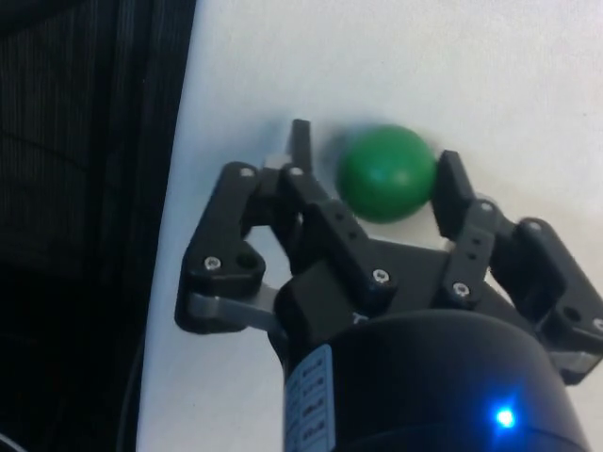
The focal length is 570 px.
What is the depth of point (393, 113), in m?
0.261
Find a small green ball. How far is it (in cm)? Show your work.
Pixel: (386, 174)
Opposite edges: (357, 140), (417, 209)
Span in pixels = √((417 − 357)² + (209 − 140)²) = 91 px
Actual span ≈ 3.8 cm
Depth = focal length × actual span ÷ span in pixels = 570 × 3.8 ÷ 91 = 23.8 cm
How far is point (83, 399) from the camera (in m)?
1.417
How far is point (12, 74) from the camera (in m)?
1.019
